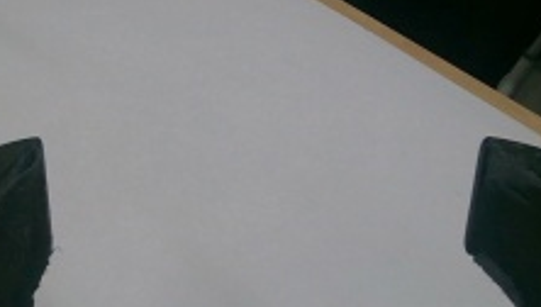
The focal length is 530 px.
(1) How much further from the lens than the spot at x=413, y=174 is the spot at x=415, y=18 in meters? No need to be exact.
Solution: 1.75 meters.
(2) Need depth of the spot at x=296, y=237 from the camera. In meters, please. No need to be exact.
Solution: 0.25 meters.
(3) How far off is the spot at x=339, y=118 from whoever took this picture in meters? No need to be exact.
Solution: 0.35 meters.
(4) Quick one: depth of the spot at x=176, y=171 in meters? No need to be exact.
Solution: 0.26 meters.
